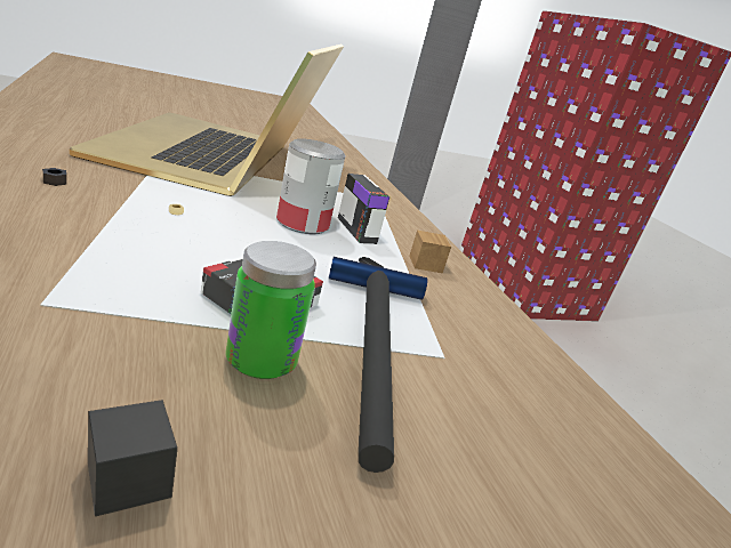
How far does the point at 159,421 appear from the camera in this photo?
305 millimetres

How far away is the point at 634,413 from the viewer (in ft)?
6.565

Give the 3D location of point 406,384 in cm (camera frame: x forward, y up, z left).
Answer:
(46.4, -9.6, -3.5)

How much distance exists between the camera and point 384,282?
1.883 ft

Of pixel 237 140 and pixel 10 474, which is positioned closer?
pixel 10 474

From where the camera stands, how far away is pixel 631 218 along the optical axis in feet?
7.882

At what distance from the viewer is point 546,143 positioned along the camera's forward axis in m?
2.393

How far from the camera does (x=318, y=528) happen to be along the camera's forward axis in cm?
31.5

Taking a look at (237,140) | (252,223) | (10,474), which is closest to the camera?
(10,474)

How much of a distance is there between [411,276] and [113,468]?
1.262ft

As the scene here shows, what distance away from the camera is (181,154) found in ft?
2.751

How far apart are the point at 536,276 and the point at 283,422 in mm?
2181

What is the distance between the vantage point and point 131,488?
29.0 cm

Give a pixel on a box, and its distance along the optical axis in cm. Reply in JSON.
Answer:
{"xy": [363, 208], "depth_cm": 71.0}

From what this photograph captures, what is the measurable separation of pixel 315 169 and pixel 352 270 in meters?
0.153

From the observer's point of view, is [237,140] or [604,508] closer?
[604,508]

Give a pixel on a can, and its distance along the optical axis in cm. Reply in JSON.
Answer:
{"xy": [310, 186], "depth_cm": 67.3}

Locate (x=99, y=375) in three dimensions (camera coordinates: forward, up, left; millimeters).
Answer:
(385, -73, 193)

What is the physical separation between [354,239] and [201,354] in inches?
13.40

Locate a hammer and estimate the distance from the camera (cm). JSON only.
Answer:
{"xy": [377, 355], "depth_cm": 44.4}

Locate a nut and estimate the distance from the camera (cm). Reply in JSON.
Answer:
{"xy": [55, 176], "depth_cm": 65.1}
